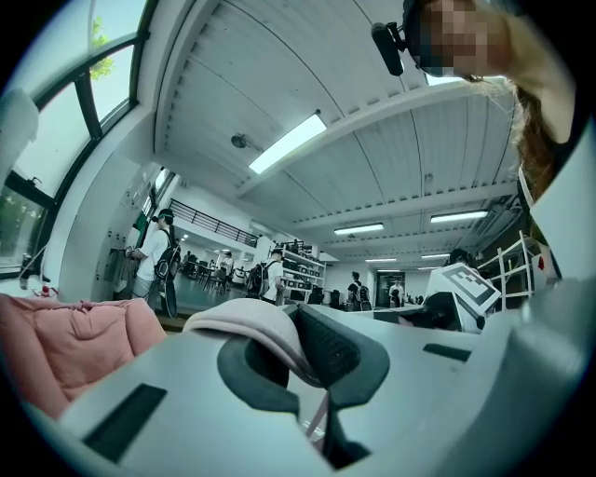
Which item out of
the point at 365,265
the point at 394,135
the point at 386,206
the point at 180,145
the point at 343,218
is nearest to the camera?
the point at 394,135

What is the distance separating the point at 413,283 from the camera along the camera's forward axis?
4.60 m

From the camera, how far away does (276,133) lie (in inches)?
68.12

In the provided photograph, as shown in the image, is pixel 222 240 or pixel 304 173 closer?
pixel 304 173

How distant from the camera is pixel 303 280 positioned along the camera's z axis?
4.05 metres

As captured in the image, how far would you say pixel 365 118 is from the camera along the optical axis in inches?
47.46

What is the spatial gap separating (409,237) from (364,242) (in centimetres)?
146.6

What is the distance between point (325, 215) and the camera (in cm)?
373.4

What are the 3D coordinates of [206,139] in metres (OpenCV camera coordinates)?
(-1.485, -1.592, 1.840)

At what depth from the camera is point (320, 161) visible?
2.11 m

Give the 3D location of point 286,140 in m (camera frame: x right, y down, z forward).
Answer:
(-0.116, -1.102, 1.453)

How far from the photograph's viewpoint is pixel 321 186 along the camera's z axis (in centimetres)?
267.8

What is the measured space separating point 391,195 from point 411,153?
1.02 m

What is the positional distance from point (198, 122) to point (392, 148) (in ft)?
9.35

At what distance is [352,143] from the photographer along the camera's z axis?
1.69m

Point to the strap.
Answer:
(256, 321)

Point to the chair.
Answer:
(65,346)

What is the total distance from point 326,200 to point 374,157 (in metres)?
1.43

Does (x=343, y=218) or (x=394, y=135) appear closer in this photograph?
(x=394, y=135)
